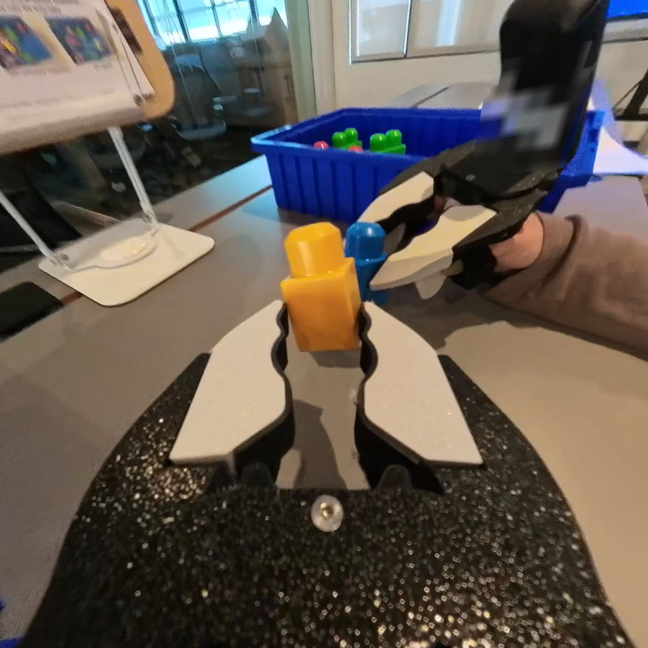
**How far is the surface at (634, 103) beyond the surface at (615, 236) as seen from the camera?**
151.4 cm

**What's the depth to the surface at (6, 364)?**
26.6 cm

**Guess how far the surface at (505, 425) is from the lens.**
7.0 cm

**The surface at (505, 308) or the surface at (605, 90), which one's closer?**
The surface at (505, 308)

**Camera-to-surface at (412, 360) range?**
9.1 cm

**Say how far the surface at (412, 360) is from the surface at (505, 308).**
23.1 cm

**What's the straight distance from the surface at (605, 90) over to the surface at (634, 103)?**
126.5 cm

